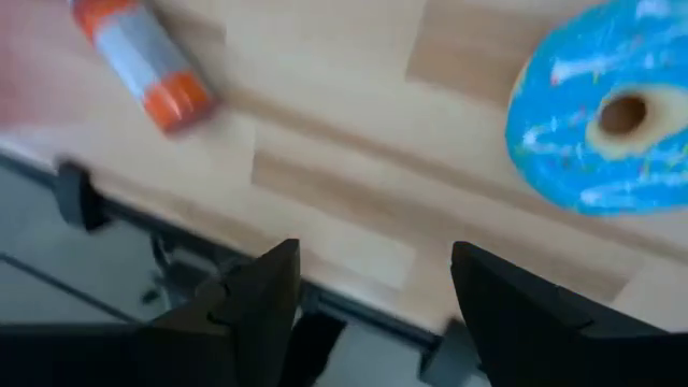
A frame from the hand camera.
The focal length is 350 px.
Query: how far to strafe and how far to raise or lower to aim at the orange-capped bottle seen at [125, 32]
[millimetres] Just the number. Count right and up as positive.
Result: [-120, +71]
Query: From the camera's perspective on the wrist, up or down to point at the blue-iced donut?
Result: up
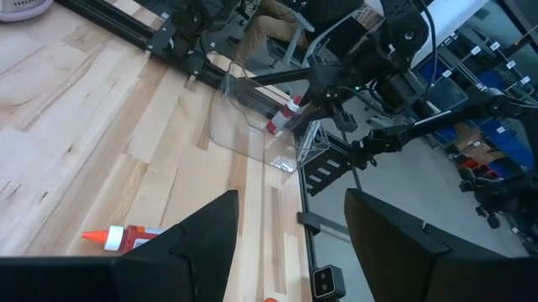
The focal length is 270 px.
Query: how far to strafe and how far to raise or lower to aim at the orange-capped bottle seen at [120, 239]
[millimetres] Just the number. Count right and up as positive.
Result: [-186, -146]
